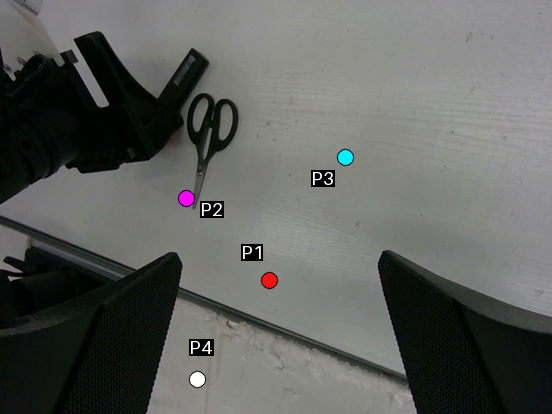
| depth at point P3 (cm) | 28.7 |
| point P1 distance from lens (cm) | 32.5 |
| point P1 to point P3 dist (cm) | 13.5 |
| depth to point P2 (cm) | 36.0 |
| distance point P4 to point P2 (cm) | 19.6 |
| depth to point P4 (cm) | 36.5 |
